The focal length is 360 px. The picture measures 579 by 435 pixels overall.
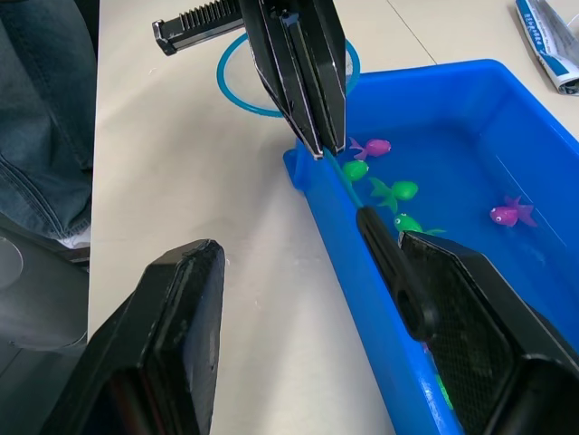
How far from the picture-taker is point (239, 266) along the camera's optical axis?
26.5 centimetres

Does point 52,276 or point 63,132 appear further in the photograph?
point 63,132

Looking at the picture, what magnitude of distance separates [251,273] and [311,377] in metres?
0.083

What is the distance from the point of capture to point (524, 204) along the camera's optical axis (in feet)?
0.967

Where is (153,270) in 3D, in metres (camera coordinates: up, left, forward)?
(-0.011, 0.028, 0.072)

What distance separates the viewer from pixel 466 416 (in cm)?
6.7

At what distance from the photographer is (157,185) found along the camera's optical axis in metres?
0.298

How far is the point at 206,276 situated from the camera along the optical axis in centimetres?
7.5

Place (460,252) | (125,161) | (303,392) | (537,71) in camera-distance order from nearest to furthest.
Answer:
(460,252)
(303,392)
(125,161)
(537,71)

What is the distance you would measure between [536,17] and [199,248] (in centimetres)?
59.4

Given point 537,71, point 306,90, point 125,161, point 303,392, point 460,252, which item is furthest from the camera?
point 537,71

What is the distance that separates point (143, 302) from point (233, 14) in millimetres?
148

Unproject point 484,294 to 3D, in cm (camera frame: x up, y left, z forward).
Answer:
(-1.4, -3.5, 6.3)

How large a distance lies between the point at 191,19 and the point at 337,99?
94 mm

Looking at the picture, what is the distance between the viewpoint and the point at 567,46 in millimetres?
450

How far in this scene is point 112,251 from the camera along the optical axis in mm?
262

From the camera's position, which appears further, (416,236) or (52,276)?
(52,276)

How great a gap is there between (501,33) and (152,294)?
59.0 centimetres

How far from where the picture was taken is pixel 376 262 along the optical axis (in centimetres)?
8.6

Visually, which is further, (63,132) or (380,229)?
(63,132)

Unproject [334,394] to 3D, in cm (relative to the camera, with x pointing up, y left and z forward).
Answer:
(-11.4, -2.9, 22.4)

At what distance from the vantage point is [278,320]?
0.246 m

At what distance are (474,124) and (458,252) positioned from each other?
302 mm
